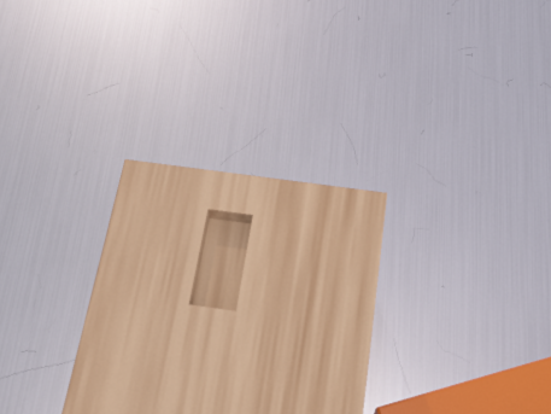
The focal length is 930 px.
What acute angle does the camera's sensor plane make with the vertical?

About 65°.

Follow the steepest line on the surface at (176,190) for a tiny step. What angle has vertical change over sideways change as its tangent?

About 0°.

